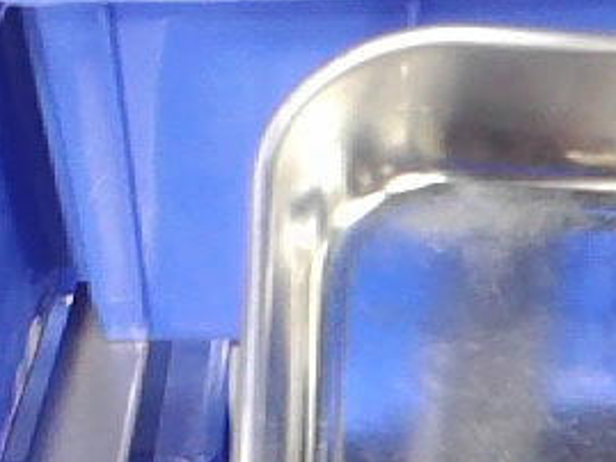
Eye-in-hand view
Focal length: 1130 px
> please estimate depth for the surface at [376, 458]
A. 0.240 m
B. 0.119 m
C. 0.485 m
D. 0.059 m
A. 0.240 m
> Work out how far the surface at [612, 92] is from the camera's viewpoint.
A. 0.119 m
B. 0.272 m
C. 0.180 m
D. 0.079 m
B. 0.272 m
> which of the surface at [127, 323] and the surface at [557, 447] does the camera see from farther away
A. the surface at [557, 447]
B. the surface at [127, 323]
B. the surface at [127, 323]
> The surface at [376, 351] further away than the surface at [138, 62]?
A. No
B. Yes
A. No
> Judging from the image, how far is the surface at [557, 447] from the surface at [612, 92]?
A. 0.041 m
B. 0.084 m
B. 0.084 m
